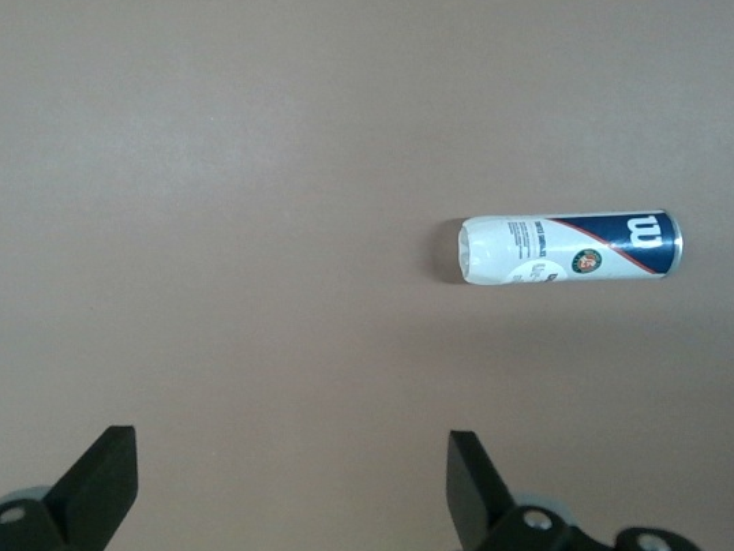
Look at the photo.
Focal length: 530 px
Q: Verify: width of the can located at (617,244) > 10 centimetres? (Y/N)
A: N
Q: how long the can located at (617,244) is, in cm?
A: I'd put the can located at (617,244) at 22.3 centimetres.
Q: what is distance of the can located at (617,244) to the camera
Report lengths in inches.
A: The camera is 21.2 inches from the can located at (617,244).
